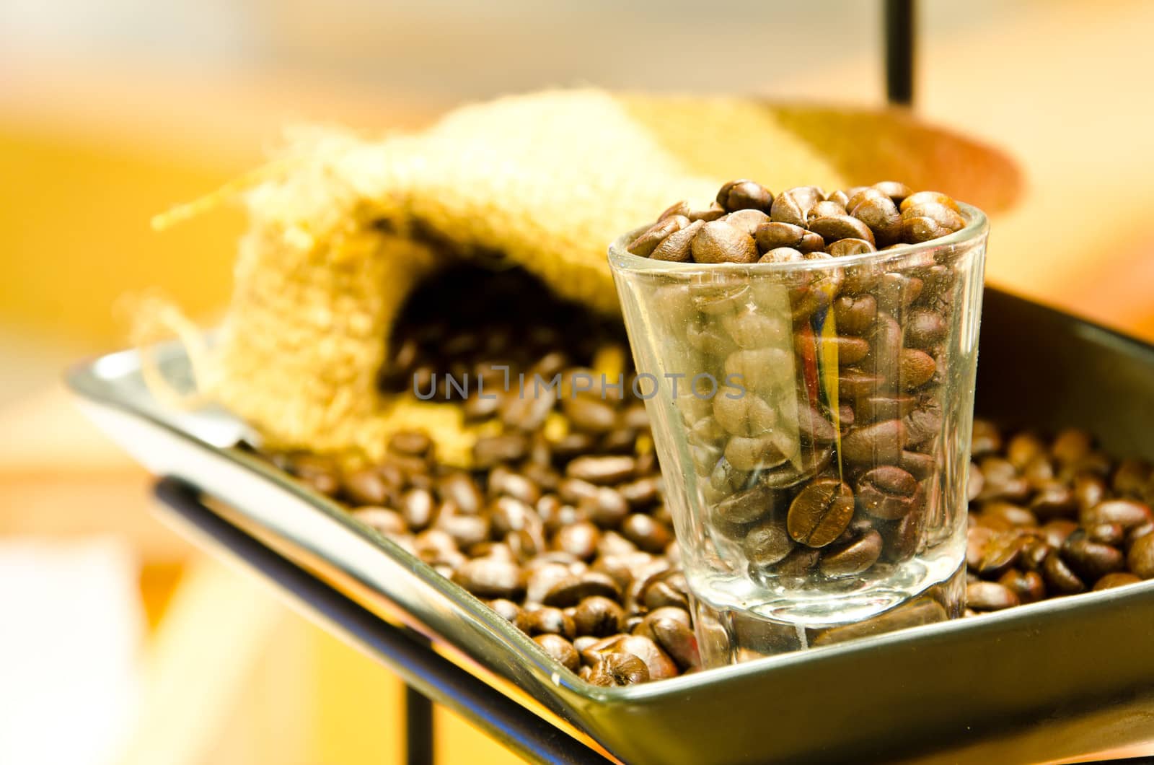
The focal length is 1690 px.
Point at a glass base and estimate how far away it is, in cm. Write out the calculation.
Position in the image: (807, 634)
Opposite edges: (698, 643), (963, 601)
Span in the image = √((963 - 698)² + (643 - 601)²) = 268 px
True span ≈ 3.7 cm
Depth = focal length · true span / span in the image = 1690 · 3.7 / 268 = 23.3 cm
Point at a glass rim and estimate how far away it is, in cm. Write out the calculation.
Position in the image: (805, 265)
Opposite edges: (611, 265), (986, 234)
Span in the image = √((986 - 611)² + (265 - 234)²) = 376 px
True span ≈ 4.8 cm
Depth = focal length · true span / span in the image = 1690 · 4.8 / 376 = 21.6 cm
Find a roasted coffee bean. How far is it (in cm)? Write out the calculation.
Position in the image: (580, 589)
Opposite edges: (542, 599), (617, 582)
Span in the image = √((617 - 542)² + (599 - 582)²) = 77 px
True span ≈ 1.2 cm
Depth = focal length · true span / span in the image = 1690 · 1.2 / 77 = 26.3 cm
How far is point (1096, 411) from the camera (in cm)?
30.2
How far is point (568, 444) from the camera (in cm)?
33.5
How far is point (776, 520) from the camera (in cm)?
22.1
